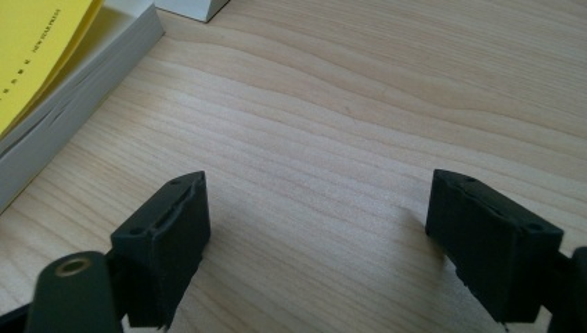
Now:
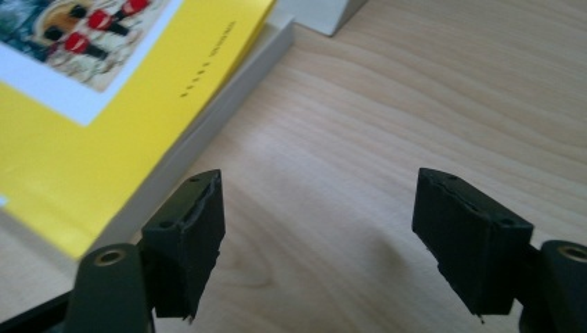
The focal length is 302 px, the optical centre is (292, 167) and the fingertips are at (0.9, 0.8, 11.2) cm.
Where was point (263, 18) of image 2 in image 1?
[98, 1]
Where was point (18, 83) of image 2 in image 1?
out of view
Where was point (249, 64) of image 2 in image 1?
[95, 57]
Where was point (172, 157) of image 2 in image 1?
out of view
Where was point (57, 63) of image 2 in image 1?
out of view
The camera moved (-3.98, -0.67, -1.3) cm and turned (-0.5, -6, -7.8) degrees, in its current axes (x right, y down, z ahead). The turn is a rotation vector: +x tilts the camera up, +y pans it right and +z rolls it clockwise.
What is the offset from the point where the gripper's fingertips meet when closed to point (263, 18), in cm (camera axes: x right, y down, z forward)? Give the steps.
In image 1: (98, 1)
Lens distortion: small
Without the rotation = (98, 1) rotated by (0.5, 6, 7.8) degrees = (162, -15)
Disparity in x = 162 - 263 = -101 px
Pixels from centre = 162 - 292 = -130 px
Depth = (focal length · move right - pixels from centre · move ahead) / disparity = (302 · (-3.98) - (-130) · (-1.3)) / (-101) = (-1201.96 - 169) / (-101) = -1370.96 / (-101) = 13.6 cm
Right of the camera = (x - centre x) · depth / focal length = (263 - 292) · 13.6 / 302 = -1.3 cm
Down from the camera = (y - centre y) · depth / focal length = (18 - 167) · 13.6 / 302 = -6.7 cm
Offset = (right, down, depth) - fingertips = (-1.3, -6.7, 13.6) - (0.9, 0.8, 11.2) = (-2.2, -7.5, 2.4) cm
Between the fingers? no
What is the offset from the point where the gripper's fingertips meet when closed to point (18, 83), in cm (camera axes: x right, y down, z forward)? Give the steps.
In image 1: out of view, so can't triangulate
Depth ≈ 13.4 cm
Right of the camera = (x - centre x) · depth / focal length = (18 - 292) · 13.4 / 302 = -12.2 cm
Down from the camera = (y - centre y) · depth / focal length = (83 - 167) · 13.4 / 302 = -3.7 cm
Offset = (right, down, depth) - fingertips = (-12.2, -3.7, 13.4) - (0.9, 0.8, 11.2) = (-13.1, -4.5, 2.2) cm
Between the fingers? no
